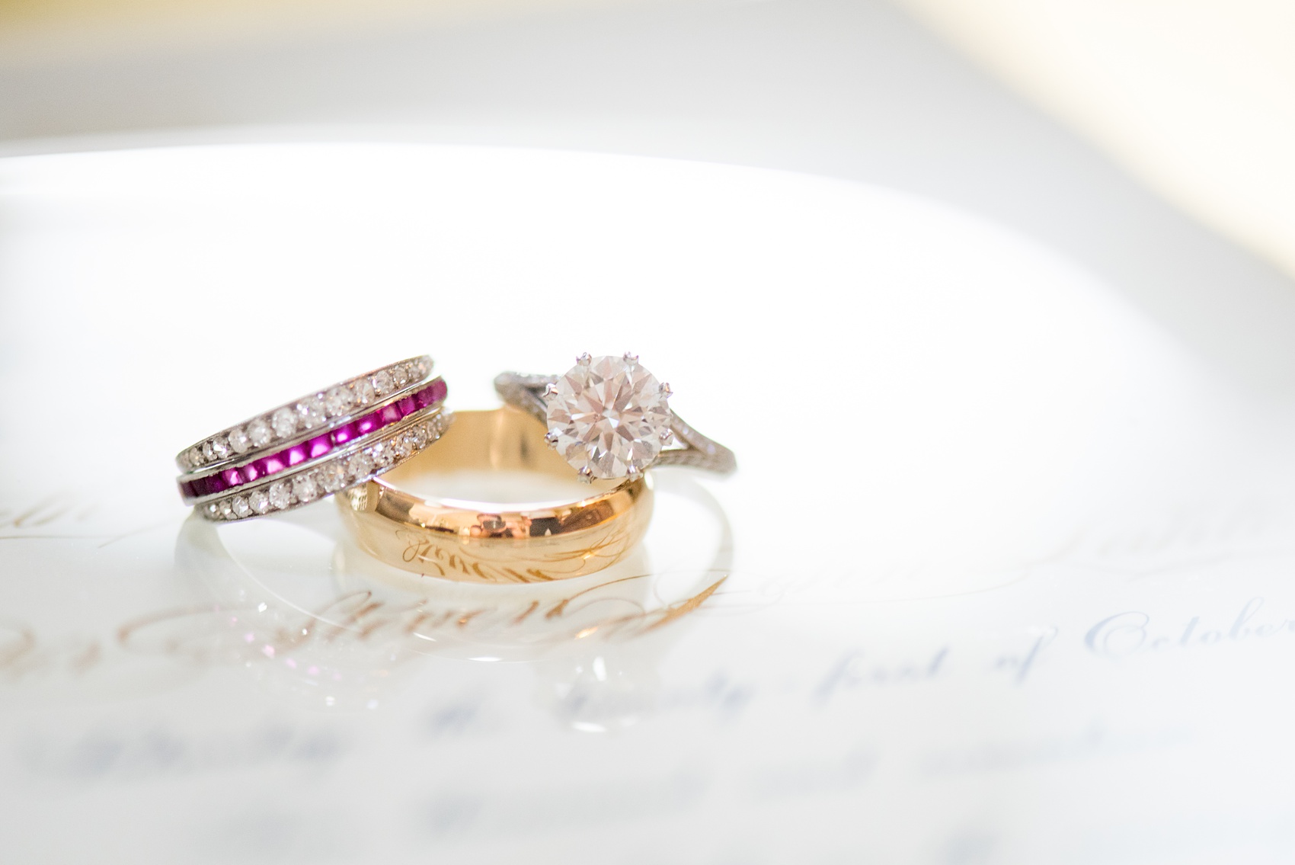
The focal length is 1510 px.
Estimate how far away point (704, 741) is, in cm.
8.1
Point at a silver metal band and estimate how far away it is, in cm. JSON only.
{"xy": [669, 456], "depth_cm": 10.5}
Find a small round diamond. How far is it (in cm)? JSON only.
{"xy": [609, 416], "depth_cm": 9.9}
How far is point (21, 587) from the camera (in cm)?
8.9
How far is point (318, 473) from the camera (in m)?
0.094
